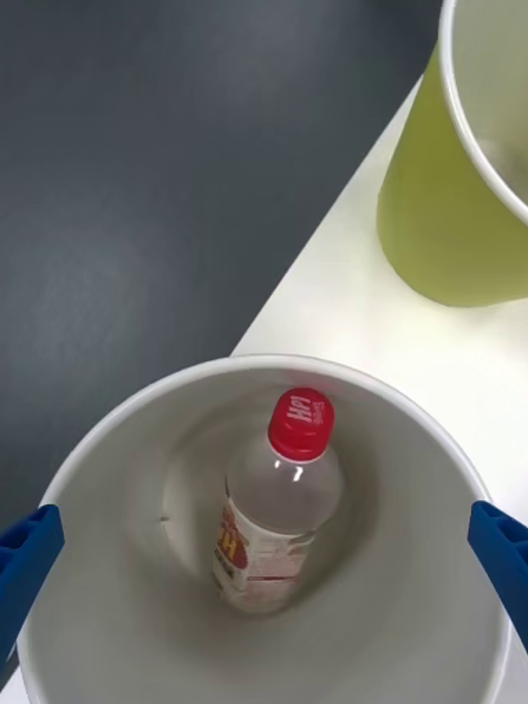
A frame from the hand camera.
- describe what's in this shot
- A small clear bottle with a red cap and a printed label sits inside a large white or light gray round container between two blue gripper fingers, with a yellow-green container on a white surface at the upper right and a dark surface at the upper left.
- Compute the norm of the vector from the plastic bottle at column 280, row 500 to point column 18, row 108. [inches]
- 16.3 inches
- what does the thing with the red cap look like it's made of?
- It looks like clear plastic.
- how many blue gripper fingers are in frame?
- Two blue gripper fingers are visible, one on each side.
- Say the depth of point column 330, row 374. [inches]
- 9.3 inches
